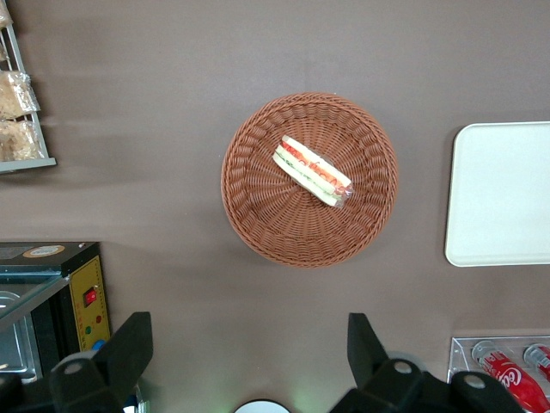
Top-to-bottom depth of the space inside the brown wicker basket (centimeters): 4.6
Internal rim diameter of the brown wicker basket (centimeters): 27.4
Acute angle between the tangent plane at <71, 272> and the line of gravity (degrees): 0
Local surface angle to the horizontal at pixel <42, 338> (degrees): 1
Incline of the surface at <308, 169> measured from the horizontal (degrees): 46
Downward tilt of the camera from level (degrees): 78
